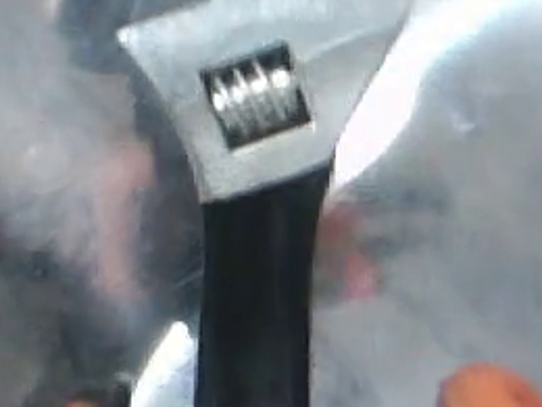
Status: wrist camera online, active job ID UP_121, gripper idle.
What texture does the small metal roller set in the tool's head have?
It has a row of shiny raised ridges, like a screw thread.
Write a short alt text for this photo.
An adjustable wrench with a black handle against a shiny, blurry silver surface.
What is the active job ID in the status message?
The active job ID is UP_121.
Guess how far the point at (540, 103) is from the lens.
18.6 cm
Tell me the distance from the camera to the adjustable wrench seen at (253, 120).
17.6 cm
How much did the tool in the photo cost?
The photo doesn't show what the tool cost, so I can't tell.
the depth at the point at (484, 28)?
18.3 cm
